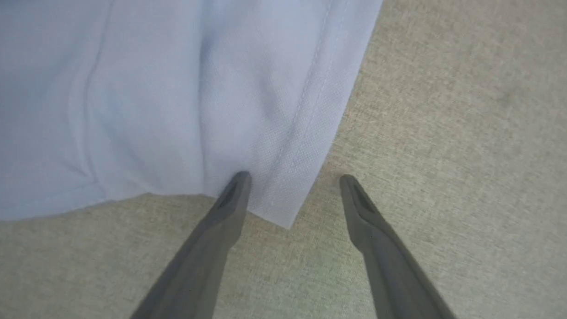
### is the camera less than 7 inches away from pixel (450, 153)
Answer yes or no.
Yes

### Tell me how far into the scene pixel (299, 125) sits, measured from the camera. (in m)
Its depth is about 0.102 metres.

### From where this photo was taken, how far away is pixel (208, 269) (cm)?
Approximately 6.8 centimetres.

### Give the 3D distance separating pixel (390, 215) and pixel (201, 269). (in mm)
Around 83 millimetres.

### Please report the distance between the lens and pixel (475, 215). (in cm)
I'd estimate 11.2 centimetres.

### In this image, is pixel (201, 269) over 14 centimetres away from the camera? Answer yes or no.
No

